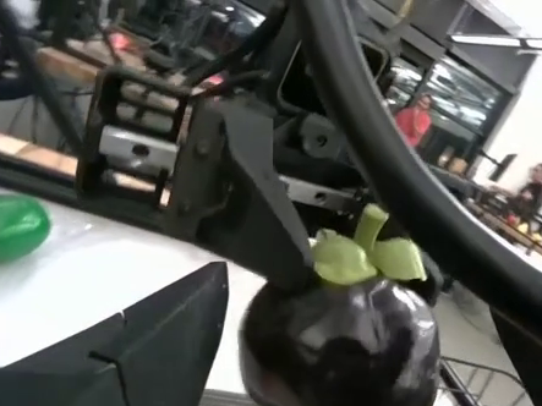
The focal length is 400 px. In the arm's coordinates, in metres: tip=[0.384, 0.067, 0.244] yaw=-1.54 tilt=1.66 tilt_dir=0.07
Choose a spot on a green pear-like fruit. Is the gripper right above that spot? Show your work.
Green pear-like fruit: at (1, 224)
Spot straight below the gripper: (353, 299)
Gap right in the image ≈ -0.265 m
Gap up in the image ≈ 0.262 m
Image right, in the arm's axes = (cos(yaw), sin(yaw)) = (cos(-1.54), sin(-1.54)) = (0.031, -1.000)
Image up, in the arm's axes = (-sin(yaw), cos(yaw)) = (1.000, 0.031)
Move = gap right × image right + gap up × image up = -0.265 × (0.031, -1.000) + 0.262 × (1.000, 0.031) = (0.254, 0.273) m
Target = tip + move = (0.384, 0.067) + (0.254, 0.273) = (0.638, 0.340) m
Distance to move = √(0.254² + 0.273²) = 0.373 m
Lined up (within 0.02 m)? 0.373 ≥ 0.02, so no
